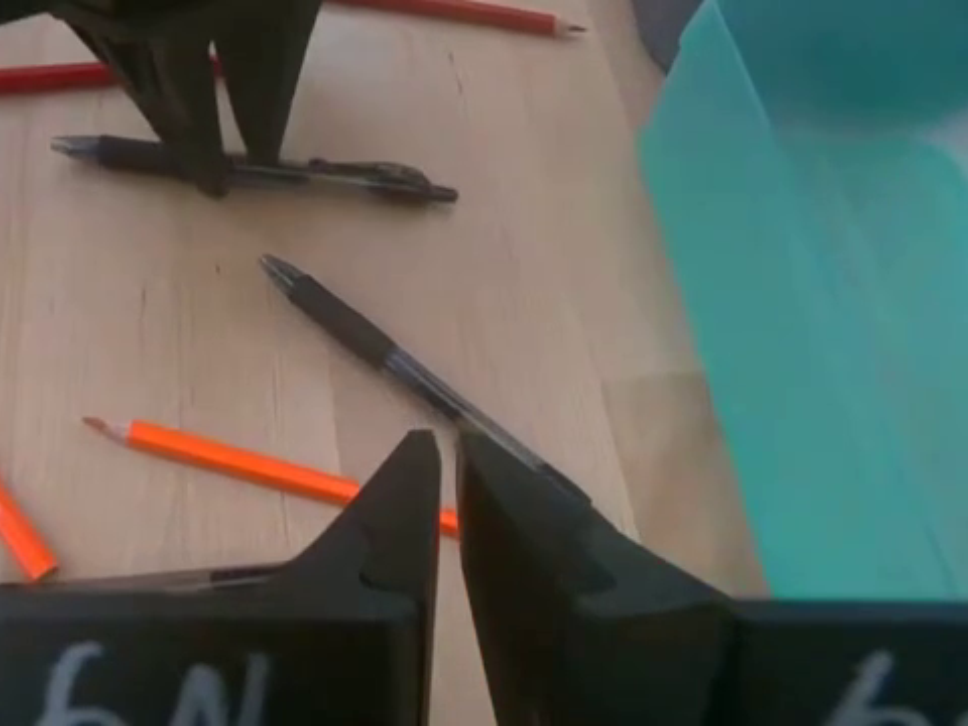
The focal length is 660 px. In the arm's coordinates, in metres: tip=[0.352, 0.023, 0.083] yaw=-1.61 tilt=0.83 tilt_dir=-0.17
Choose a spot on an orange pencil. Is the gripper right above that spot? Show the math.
Orange pencil: at (259, 464)
Where the gripper would land: (379, 563)
Offset right in the image ≈ -0.037 m
Offset up in the image ≈ 0.027 m
Image right, in the arm's axes = (cos(yaw), sin(yaw)) = (cos(-1.61), sin(-1.61)) = (-0.039, -0.999)
Image up, in the arm's axes = (-sin(yaw), cos(yaw)) = (0.999, -0.039)
Move = offset right × image right + offset up × image up = -0.037 × (-0.039, -0.999) + 0.027 × (0.999, -0.039) = (0.028, 0.036) m
Target = tip + move = (0.352, 0.023) + (0.028, 0.036) = (0.380, 0.059) m
Distance to move = √(0.028² + 0.036²) = 0.046 m
Lined up (within 0.02 m)? 0.046 ≥ 0.02, so no
